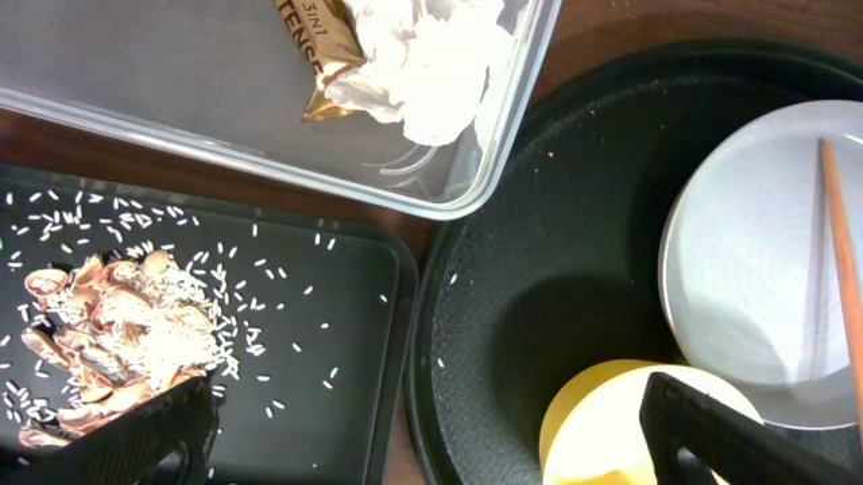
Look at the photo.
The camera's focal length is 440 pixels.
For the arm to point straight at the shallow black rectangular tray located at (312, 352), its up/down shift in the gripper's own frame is 9.6 cm down.
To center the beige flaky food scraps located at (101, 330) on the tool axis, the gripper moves 17.9 cm left and 7.4 cm down.
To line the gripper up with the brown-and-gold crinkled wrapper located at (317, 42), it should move 5.5 cm left and 6.7 cm up.
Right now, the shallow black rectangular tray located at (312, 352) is 17.6 cm from the gripper tips.
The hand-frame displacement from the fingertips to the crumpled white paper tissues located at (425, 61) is 0.3 cm left, 6.0 cm up and 13.8 cm forward.
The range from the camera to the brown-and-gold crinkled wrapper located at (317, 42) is 21.2 cm.
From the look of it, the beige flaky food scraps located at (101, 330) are 23.5 cm from the camera.
